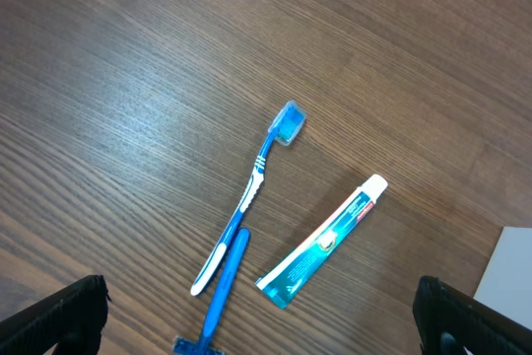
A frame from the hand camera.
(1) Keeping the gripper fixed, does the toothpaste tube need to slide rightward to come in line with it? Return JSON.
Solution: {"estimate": false}
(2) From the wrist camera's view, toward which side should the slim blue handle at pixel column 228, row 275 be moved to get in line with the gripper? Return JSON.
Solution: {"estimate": "right"}
